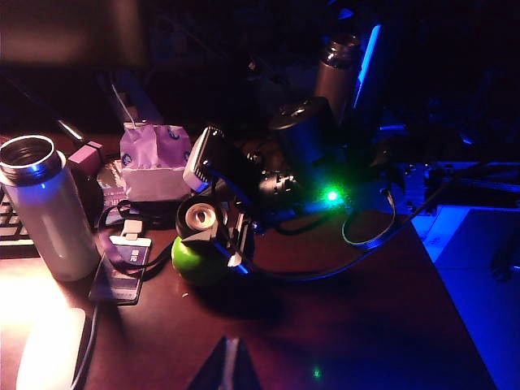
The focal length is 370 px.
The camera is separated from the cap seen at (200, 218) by 460 mm.
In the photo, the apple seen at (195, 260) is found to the left of the gripper.
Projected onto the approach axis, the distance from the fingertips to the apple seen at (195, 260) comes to 304 mm.
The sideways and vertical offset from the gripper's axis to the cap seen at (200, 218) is 77 mm left and 168 mm down.
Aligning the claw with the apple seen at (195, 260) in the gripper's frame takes 85 mm left and 219 mm down.
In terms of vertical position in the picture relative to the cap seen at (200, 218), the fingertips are further down.
